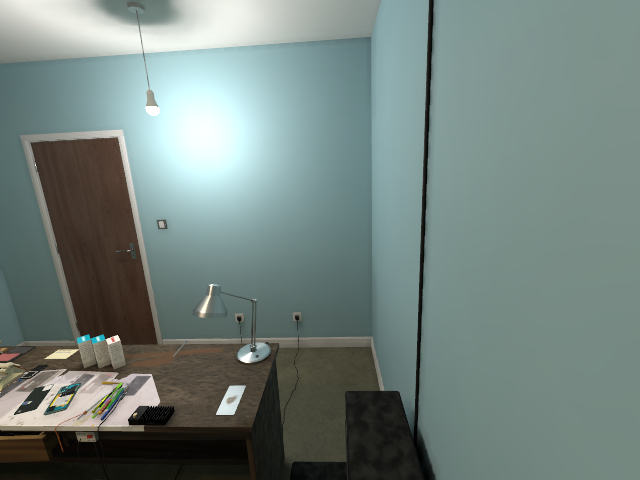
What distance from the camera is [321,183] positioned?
8.105 ft

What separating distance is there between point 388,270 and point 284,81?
1.668m

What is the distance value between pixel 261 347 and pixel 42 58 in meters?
2.846

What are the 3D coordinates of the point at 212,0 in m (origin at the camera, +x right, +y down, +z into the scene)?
(-0.603, -1.342, 1.650)

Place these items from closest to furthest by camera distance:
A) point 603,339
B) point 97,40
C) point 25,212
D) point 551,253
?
point 603,339 < point 551,253 < point 97,40 < point 25,212

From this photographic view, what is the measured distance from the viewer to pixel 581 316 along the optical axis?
1.210 ft

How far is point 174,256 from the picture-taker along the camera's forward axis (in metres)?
2.688

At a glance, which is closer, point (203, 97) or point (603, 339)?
point (603, 339)

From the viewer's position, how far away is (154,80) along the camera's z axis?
234.7 centimetres

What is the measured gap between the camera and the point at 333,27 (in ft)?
6.657

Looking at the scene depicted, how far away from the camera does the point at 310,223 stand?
2.555 metres

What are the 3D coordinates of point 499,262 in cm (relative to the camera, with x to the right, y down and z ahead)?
(33.7, 4.2, 55.2)

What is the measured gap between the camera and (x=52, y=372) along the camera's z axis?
141.6cm

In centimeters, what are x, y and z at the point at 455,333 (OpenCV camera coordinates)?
(35.6, 24.6, 77.4)

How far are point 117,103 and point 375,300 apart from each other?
2664 mm

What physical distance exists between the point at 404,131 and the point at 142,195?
231.9cm

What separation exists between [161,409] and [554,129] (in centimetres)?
142.4

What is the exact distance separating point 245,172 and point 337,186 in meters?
0.784

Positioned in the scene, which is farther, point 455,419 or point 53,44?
point 53,44

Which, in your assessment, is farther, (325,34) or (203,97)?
(203,97)

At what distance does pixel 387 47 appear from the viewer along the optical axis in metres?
1.577

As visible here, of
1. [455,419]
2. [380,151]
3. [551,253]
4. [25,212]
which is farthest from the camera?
[25,212]

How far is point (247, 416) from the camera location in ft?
3.633
